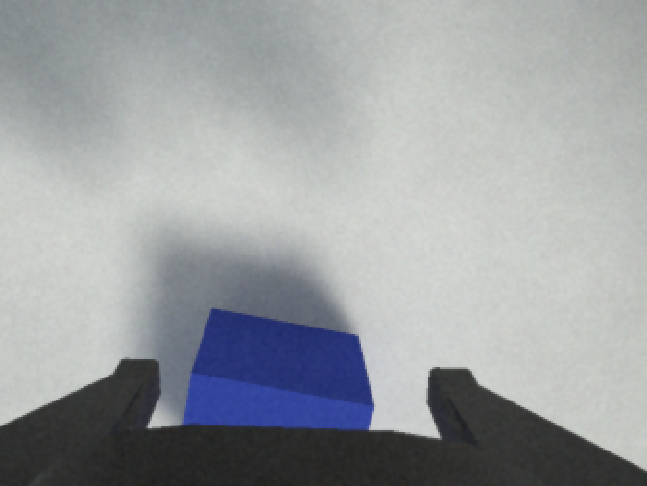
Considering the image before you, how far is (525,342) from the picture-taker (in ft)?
0.65

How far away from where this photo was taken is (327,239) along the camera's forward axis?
18.3 cm

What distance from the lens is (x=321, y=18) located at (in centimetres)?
16.1

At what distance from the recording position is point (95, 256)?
18.1 centimetres

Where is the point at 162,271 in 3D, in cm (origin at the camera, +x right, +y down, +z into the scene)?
(-5.3, 1.0, 18.4)

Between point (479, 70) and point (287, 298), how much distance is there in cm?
9.1

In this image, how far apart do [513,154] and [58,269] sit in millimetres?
149

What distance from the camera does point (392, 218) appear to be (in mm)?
182

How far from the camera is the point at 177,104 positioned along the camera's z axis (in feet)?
0.55

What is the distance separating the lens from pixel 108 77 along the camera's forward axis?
0.16 m

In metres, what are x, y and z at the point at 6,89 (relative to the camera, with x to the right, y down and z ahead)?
(-0.097, -0.047, 0.162)

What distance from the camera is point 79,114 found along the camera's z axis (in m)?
0.17

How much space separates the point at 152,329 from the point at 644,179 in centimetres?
16.2

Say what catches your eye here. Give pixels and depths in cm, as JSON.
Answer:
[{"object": "block", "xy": [277, 375], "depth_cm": 16.0}]
